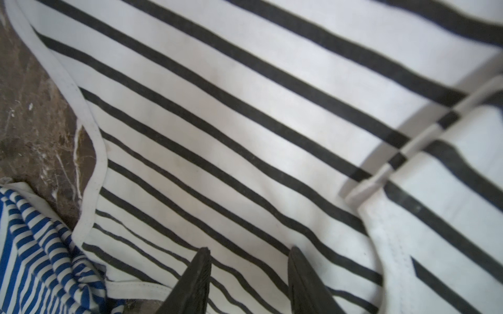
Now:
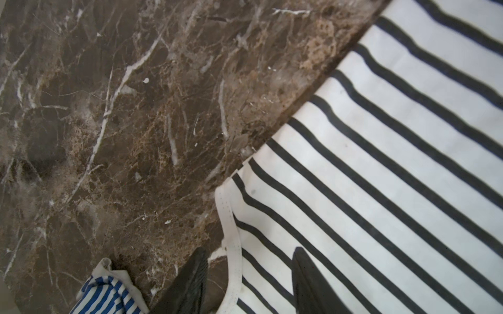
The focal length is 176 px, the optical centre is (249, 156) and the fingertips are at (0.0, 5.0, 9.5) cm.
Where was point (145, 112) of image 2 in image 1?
out of view
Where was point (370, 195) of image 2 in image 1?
out of view
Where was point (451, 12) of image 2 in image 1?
out of view
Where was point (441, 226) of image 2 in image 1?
out of view
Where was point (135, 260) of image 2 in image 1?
[28, 168]
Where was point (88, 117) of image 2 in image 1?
out of view
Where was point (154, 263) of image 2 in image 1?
[42, 162]
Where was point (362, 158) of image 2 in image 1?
out of view
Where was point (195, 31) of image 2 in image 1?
out of view
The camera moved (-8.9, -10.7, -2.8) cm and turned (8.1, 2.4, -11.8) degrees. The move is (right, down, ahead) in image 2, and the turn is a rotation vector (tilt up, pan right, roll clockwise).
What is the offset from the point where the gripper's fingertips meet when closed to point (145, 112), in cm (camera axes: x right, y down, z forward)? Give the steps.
In image 1: out of view, so can't triangulate
Estimated depth ≈ 16.0 cm
Right of the camera ≈ -9.5 cm
Down from the camera ≈ -3.7 cm
Offset = (right, down, depth) - fingertips = (-9.5, -3.7, 16.0) - (0.0, 5.0, 9.5) = (-9.5, -8.7, 6.5) cm
Is that point where the fingertips would close? no
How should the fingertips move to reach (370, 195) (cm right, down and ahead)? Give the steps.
In image 1: out of view, so can't triangulate
Estimated depth ≈ 11.3 cm
Right of the camera ≈ 7.8 cm
Down from the camera ≈ 2.3 cm
Offset = (right, down, depth) - fingertips = (7.8, 2.3, 11.3) - (0.0, 5.0, 9.5) = (7.8, -2.7, 1.8) cm
Is that point where the fingertips would close? no
